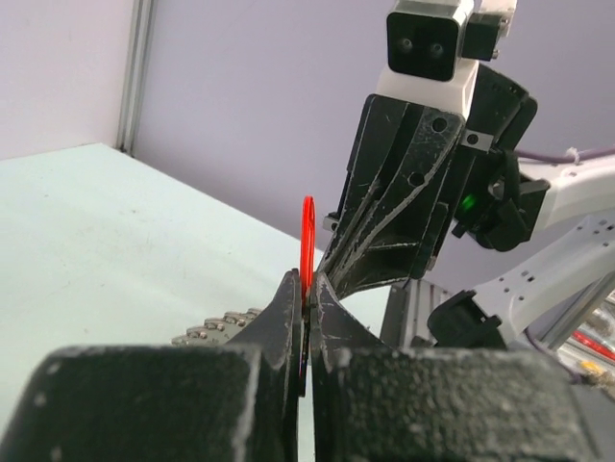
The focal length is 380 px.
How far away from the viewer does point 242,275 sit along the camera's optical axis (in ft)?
2.00

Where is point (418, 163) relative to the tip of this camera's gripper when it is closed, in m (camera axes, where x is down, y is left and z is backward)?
(-0.057, -0.061, -0.057)

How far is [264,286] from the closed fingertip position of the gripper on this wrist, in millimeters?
465

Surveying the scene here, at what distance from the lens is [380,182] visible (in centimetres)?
21.2

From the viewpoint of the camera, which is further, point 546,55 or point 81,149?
point 81,149

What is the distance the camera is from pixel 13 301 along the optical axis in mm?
418

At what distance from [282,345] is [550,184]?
334 millimetres

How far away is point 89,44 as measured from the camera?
702mm

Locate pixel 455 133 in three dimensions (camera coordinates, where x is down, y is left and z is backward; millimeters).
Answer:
(-55, -80, -205)

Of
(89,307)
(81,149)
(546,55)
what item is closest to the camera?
(89,307)

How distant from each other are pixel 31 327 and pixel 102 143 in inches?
22.19

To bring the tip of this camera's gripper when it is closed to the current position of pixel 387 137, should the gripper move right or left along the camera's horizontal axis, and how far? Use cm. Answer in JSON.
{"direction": "right", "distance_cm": 4.6}

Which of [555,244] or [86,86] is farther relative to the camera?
[86,86]

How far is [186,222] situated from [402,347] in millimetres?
434

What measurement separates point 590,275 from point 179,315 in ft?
1.63

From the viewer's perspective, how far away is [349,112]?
73.9 cm

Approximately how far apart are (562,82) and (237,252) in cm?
61.6

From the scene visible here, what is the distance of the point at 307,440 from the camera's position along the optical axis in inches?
4.02

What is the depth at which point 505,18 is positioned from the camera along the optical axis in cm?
20.5

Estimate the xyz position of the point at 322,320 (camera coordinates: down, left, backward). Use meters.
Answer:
(0.022, -0.003, -0.094)

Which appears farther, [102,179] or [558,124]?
[102,179]

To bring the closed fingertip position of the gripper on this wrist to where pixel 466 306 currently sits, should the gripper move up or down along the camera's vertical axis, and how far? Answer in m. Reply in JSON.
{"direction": "down", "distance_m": 0.072}

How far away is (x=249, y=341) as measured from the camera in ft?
0.27

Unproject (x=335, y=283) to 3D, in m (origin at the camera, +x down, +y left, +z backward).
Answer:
(0.023, -0.012, -0.179)

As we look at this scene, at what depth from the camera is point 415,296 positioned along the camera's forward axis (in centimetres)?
75.0

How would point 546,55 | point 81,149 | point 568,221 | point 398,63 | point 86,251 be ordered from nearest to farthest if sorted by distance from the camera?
1. point 398,63
2. point 86,251
3. point 546,55
4. point 568,221
5. point 81,149
